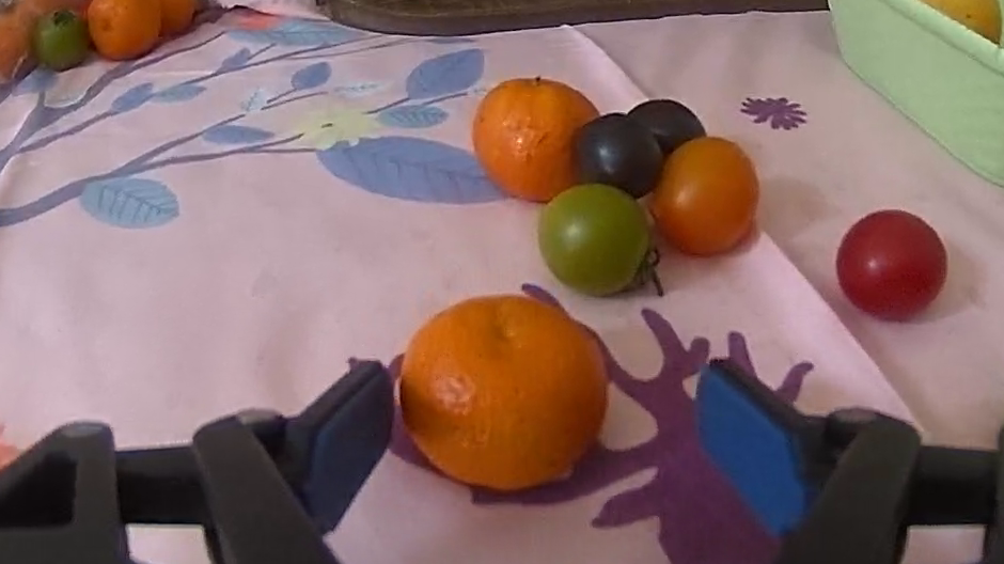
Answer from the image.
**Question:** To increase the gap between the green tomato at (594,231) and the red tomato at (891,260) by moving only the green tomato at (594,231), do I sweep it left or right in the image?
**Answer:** left

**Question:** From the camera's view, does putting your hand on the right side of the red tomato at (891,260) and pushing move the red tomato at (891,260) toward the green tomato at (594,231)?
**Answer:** yes

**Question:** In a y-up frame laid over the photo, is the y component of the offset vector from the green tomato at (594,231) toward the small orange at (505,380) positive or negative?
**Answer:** negative

